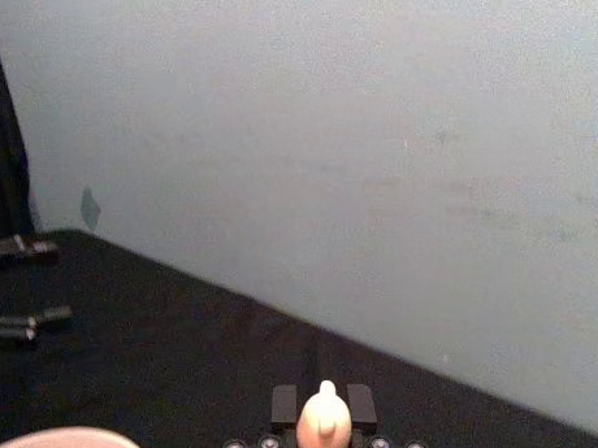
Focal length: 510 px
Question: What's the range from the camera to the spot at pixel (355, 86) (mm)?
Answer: 451 mm.

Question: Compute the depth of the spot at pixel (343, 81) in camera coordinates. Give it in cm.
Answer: 46 cm.

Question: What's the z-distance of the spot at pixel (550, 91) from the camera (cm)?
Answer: 35 cm.

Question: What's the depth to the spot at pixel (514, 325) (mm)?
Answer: 419 mm.

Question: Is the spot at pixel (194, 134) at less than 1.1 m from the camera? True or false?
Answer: True.

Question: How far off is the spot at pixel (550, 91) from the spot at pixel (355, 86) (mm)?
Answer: 160 mm.

